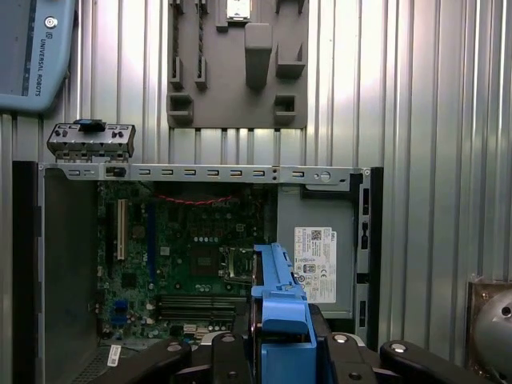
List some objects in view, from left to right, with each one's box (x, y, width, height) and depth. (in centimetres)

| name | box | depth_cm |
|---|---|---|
| round silver metal part | [44, 16, 14, 13] | 43.5 |
| metal bracket | [47, 119, 89, 43] | 34.1 |
| green motherboard | [96, 182, 179, 160] | 45.9 |
| round silver metal part | [391, 343, 15, 10] | 10.4 |
| round silver metal part | [474, 290, 38, 88] | 44.8 |

